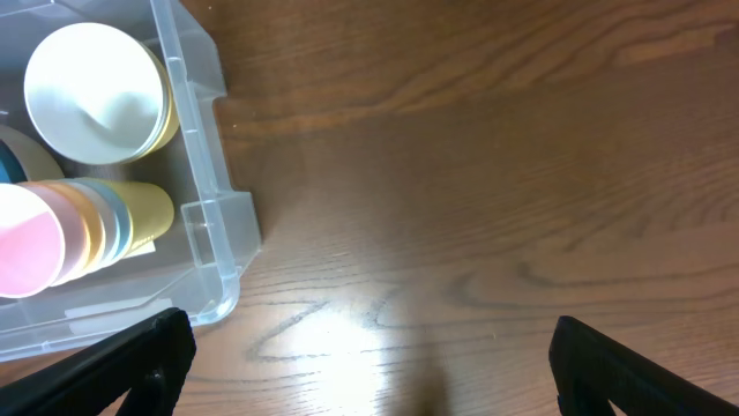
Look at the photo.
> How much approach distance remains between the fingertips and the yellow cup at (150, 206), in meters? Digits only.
0.245
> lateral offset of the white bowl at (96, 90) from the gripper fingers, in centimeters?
left by 25.2
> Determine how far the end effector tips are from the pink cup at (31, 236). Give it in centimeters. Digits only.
26.3
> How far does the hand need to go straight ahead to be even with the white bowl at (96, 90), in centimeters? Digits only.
28.4
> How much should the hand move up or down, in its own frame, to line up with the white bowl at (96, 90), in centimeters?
up by 2.6
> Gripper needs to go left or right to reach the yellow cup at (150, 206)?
left
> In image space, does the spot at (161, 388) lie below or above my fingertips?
below
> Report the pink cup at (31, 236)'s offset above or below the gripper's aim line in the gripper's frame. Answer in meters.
down by 0.047
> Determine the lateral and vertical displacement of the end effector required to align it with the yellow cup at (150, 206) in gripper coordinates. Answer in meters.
left by 0.204, down by 0.074
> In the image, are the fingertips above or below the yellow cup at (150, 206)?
below
